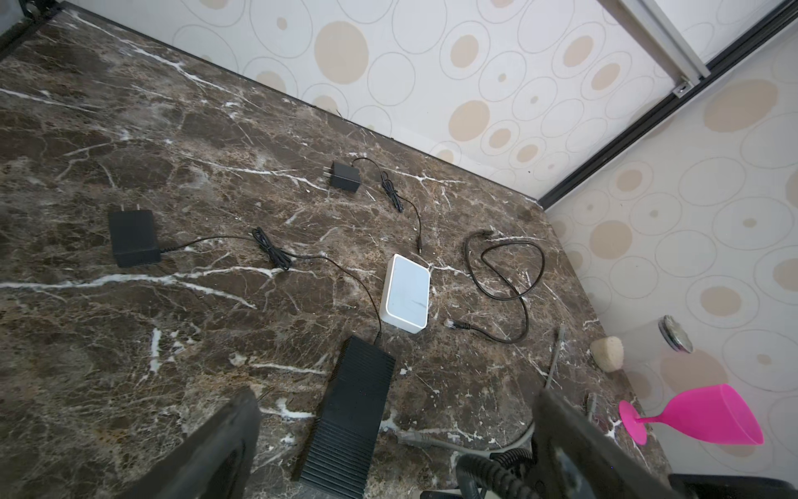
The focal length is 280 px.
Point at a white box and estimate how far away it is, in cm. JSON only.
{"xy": [405, 290], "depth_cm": 42.4}
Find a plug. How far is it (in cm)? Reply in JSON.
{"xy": [345, 175], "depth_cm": 48.1}
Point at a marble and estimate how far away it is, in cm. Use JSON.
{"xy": [131, 127], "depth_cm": 36.4}
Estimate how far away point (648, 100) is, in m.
0.71
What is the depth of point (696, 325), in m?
0.61
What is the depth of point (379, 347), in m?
0.35
